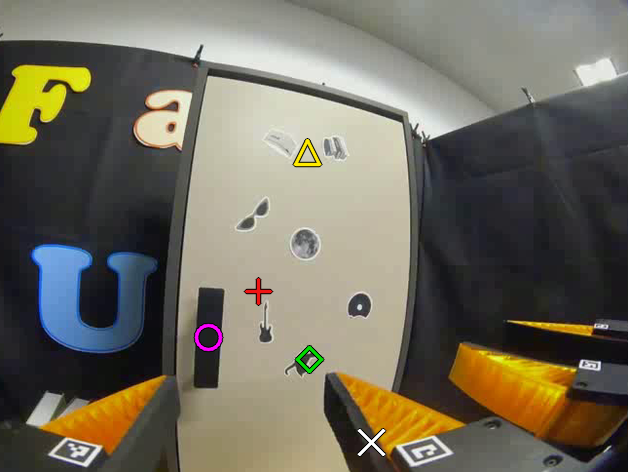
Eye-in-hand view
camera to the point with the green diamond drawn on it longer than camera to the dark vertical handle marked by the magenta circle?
Yes.
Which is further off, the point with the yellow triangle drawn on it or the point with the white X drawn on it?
The point with the yellow triangle drawn on it.
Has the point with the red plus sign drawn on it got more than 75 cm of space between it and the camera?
No.
